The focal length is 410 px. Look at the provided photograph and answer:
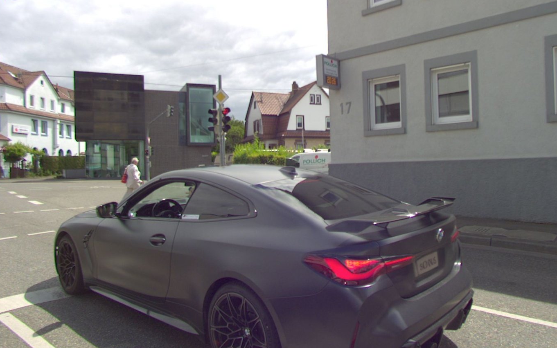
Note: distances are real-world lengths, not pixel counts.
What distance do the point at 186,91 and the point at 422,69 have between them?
114 feet

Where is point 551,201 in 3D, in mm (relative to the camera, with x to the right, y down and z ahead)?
(5262, 506, 7830)

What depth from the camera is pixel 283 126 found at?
46.0 m

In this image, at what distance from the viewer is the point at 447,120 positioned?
30.5 ft

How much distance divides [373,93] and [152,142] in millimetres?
33462

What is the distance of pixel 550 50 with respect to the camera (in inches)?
307

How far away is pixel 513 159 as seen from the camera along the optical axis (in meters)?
8.34

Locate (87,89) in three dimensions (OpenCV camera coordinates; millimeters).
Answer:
(-17643, -7649, 37665)

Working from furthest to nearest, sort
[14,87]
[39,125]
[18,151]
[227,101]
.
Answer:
[39,125] > [14,87] > [18,151] > [227,101]

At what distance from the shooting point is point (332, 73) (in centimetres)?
1071

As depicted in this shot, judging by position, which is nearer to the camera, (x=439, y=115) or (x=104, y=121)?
(x=439, y=115)

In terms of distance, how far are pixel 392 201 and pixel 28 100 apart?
55.3m

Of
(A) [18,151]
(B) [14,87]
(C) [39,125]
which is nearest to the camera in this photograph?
(A) [18,151]

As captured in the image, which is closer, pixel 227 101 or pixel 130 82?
pixel 227 101

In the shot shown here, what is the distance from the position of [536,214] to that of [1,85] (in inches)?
2061

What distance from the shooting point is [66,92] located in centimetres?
6153

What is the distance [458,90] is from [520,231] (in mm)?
6665

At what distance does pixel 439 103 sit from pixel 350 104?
2304 mm

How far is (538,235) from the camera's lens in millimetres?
7132

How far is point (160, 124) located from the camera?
40.7m

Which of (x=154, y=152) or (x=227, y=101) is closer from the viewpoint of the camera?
(x=227, y=101)

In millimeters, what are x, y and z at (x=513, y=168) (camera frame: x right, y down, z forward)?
(4771, -115, 8249)

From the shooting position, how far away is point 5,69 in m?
49.4
